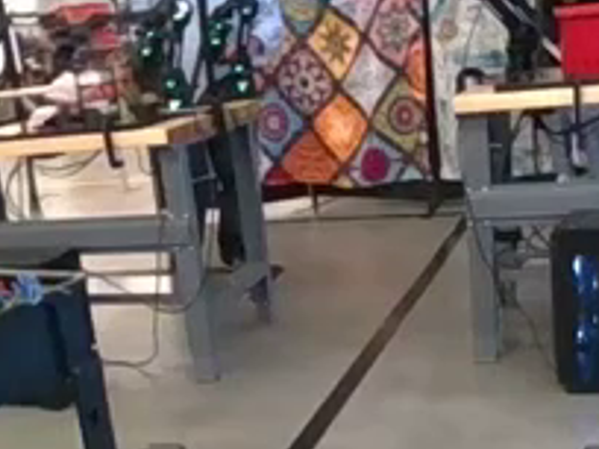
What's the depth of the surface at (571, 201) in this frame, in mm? Its depth is about 2750 mm.
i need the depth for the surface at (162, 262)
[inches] Approximately 130.6 in.
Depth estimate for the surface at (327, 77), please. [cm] Roughly 559.2 cm from the viewpoint.
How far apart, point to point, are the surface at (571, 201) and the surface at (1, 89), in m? Roughly 2.045 m in a straight line.
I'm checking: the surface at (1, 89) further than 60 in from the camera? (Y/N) Y
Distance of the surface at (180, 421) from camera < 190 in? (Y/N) Y
